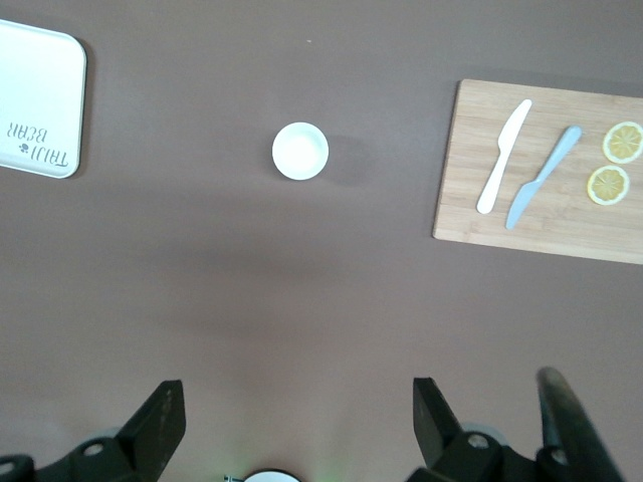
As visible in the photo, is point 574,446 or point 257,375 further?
point 257,375

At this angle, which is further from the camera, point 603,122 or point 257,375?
point 257,375

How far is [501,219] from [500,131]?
13.3 cm

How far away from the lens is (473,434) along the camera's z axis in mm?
105

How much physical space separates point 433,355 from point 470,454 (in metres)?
0.59

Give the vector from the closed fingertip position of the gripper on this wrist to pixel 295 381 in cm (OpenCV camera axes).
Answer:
(-3.9, 18.5, 52.1)

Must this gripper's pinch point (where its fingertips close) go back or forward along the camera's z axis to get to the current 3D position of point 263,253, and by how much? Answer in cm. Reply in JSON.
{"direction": "forward", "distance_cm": 47.9}

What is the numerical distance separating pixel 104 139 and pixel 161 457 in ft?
2.05

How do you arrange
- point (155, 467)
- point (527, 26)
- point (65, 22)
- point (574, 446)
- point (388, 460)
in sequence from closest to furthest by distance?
point (574, 446)
point (155, 467)
point (527, 26)
point (65, 22)
point (388, 460)

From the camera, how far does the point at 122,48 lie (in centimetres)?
59.1

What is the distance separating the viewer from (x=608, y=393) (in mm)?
650

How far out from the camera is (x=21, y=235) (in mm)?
665

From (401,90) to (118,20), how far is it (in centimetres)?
44.2

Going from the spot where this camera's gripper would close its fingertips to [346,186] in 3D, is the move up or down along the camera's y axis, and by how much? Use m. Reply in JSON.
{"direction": "up", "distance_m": 0.148}

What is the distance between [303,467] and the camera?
2.362 ft

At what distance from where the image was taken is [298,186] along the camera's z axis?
2.025 ft

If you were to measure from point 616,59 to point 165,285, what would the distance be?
775 millimetres

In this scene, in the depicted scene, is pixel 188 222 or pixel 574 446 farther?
pixel 188 222

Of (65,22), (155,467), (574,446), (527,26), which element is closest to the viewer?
(574,446)

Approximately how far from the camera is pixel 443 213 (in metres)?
0.60

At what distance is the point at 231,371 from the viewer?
27.14 inches

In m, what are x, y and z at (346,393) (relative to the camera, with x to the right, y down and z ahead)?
(0.039, 0.265, 0.683)

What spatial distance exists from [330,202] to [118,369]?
493mm

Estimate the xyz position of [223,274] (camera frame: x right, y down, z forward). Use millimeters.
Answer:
(-169, 54, 654)

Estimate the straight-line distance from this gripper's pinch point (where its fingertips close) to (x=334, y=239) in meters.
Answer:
0.47

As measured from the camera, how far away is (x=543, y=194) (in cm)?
58.6

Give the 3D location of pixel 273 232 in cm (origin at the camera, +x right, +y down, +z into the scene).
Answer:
(-8.2, -1.7, 63.4)
